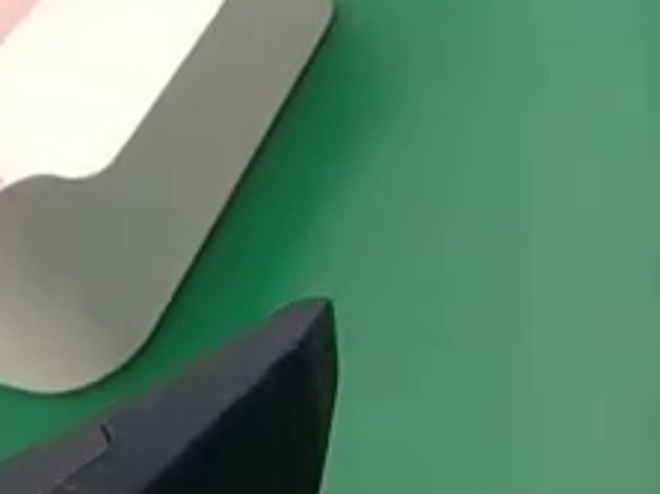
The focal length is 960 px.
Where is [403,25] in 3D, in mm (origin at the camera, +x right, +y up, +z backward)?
(27, 81, -345)

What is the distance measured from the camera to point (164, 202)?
0.905 ft

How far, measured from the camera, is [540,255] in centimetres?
27.0

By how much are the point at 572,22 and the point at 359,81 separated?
7.8 cm

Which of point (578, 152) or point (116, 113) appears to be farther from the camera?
point (116, 113)

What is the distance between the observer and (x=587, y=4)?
1.084 ft

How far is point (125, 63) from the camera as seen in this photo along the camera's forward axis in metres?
0.363

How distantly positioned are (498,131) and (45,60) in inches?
6.92

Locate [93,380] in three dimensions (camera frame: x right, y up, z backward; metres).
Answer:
(-0.063, -0.036, -0.281)

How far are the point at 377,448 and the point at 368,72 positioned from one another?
14.0cm

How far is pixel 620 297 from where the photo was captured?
255 millimetres

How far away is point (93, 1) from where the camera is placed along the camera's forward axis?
0.389 metres

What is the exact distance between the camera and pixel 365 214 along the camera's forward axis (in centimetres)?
29.6

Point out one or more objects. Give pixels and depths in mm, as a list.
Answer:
- white bin [60, 110]: 356 mm

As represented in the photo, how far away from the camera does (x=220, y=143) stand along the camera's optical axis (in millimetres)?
297

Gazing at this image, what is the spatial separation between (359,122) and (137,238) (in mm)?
88

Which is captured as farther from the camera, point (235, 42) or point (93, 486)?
point (235, 42)

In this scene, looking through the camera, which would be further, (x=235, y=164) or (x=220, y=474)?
(x=235, y=164)
